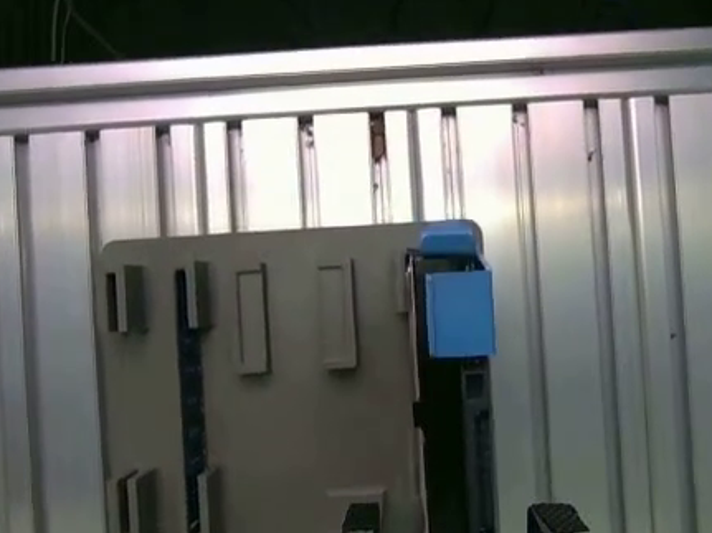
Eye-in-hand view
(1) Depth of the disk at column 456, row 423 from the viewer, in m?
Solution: Around 0.204 meters.
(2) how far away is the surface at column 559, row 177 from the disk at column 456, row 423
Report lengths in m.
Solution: Around 0.201 meters.
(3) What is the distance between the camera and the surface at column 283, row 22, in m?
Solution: Around 1.210 meters.
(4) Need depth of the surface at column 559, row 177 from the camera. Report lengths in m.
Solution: Around 0.358 meters.
